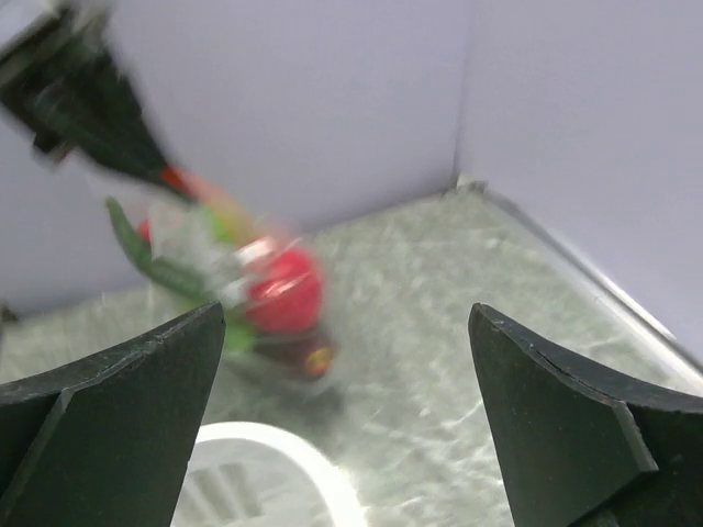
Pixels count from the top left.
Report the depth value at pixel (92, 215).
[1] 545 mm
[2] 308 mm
1
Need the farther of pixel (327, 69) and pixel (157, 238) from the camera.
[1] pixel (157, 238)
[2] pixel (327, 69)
2
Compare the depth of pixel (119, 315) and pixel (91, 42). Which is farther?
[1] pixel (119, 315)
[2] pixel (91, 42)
1
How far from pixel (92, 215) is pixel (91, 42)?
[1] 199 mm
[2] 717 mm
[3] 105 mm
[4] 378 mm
4
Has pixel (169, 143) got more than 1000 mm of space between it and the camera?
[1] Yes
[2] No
2
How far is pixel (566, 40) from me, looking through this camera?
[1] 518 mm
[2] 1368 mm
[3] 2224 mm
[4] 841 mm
1
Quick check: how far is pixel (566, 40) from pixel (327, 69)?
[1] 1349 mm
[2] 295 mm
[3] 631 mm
2
